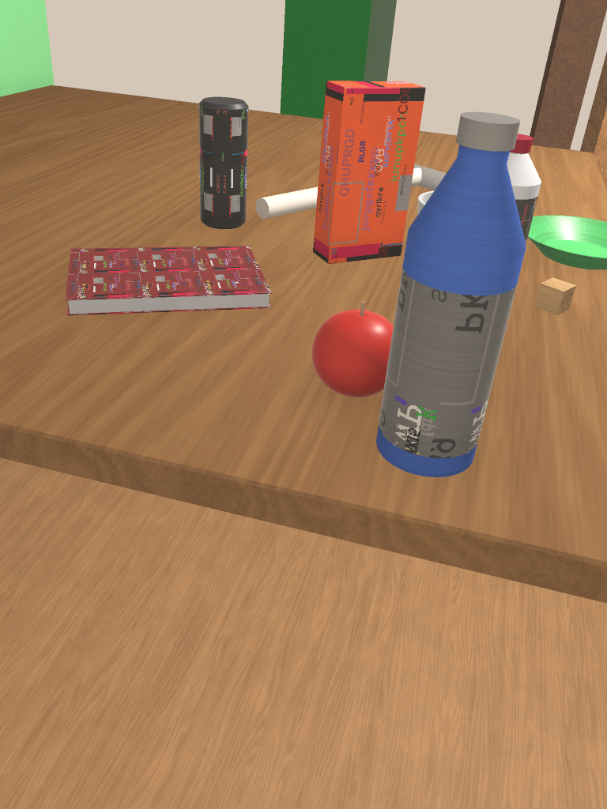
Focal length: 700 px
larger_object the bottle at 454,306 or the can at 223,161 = The bottle
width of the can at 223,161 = 0.051 metres
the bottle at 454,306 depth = 0.377 metres
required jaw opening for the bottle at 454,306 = 0.062 metres
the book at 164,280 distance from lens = 0.633 metres
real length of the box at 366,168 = 0.173 metres
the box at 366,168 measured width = 0.097 metres
